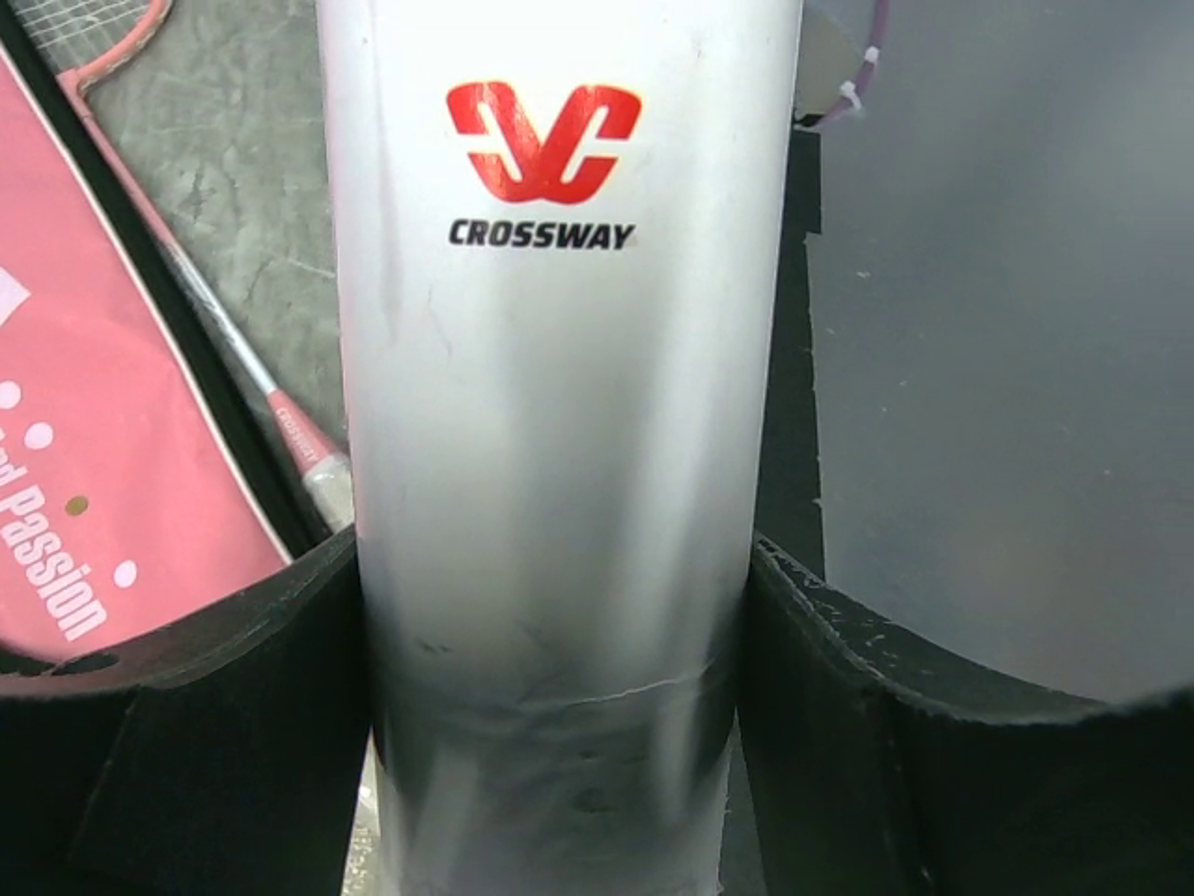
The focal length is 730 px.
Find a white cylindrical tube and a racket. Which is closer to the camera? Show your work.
White cylindrical tube: at (556, 168), depth ≈ 7.7 cm
Racket: at (84, 38), depth ≈ 38.5 cm
Comparison: 7.7 < 38.5
Answer: white cylindrical tube
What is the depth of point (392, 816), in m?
0.114
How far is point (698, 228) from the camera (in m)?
0.083
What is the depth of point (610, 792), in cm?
10.4
